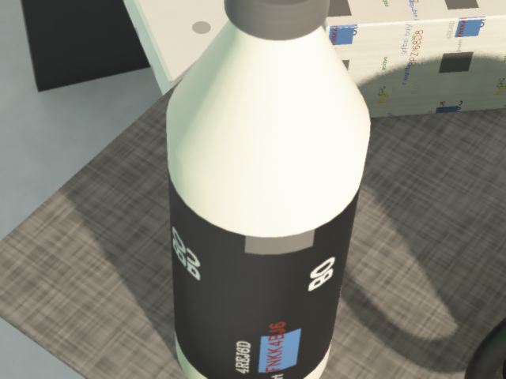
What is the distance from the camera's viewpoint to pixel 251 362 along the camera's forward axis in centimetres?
39.2

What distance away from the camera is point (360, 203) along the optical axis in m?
0.491

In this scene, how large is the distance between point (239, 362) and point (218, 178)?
104 mm

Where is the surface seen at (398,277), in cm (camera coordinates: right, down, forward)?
(6.5, 3.9, 46.6)

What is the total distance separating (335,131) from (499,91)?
0.763ft

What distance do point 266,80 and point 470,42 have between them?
221mm

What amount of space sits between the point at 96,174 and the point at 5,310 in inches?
3.27

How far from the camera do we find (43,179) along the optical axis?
4.167ft

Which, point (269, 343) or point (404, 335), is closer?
point (269, 343)

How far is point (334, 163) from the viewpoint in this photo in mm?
317

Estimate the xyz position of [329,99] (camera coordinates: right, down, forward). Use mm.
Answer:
(23, -27, 309)

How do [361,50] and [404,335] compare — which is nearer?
[404,335]

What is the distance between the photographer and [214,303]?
36.8cm

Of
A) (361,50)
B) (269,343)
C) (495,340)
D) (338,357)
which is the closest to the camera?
(495,340)

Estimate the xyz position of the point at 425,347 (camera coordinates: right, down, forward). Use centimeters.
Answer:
(7.4, 6.7, 44.4)

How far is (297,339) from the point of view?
38.5cm

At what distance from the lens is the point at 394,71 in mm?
501

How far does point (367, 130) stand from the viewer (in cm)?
33.0

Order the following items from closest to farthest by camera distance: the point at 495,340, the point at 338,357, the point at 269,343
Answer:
the point at 495,340 < the point at 269,343 < the point at 338,357

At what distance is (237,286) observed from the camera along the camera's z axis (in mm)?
353

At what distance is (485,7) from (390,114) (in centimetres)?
7.3

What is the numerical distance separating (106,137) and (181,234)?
978 mm
